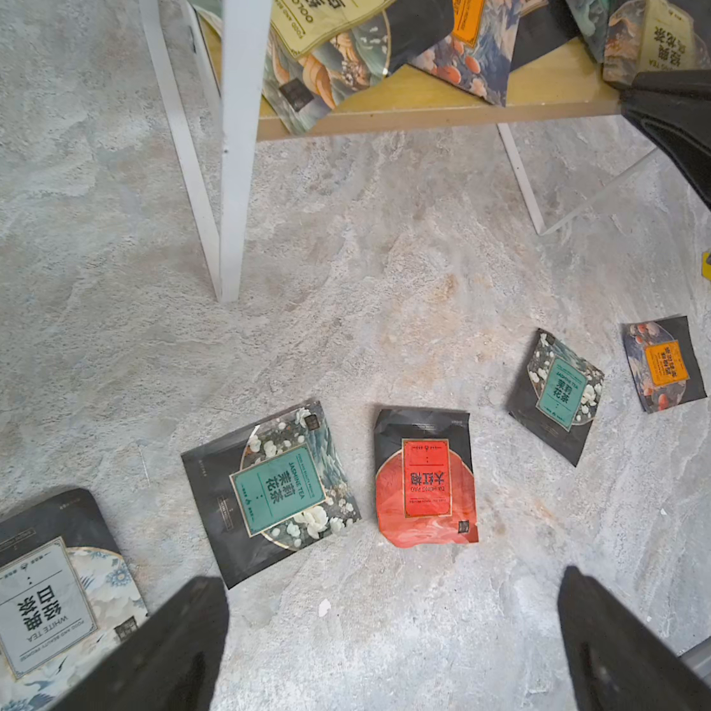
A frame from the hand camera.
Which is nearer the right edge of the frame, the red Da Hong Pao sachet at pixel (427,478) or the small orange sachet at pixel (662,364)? The small orange sachet.
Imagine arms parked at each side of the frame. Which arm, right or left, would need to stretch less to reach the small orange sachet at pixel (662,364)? Right.
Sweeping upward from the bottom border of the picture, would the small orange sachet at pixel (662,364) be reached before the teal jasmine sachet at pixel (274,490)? No.
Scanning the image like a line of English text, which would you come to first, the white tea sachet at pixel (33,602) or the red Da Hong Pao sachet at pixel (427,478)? The white tea sachet.
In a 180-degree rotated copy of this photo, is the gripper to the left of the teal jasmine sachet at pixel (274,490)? Yes.
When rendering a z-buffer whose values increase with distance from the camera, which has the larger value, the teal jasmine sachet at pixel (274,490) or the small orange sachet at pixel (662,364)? The small orange sachet.
